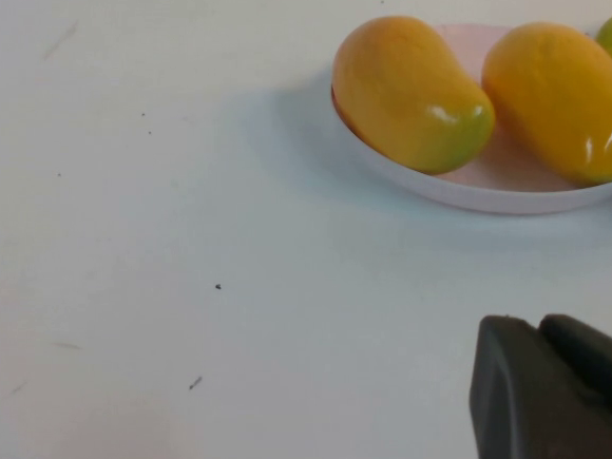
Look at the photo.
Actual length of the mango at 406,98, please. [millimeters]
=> 90
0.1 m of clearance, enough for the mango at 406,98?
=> yes
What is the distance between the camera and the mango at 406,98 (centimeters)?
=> 29.9
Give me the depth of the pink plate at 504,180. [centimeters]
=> 33.2
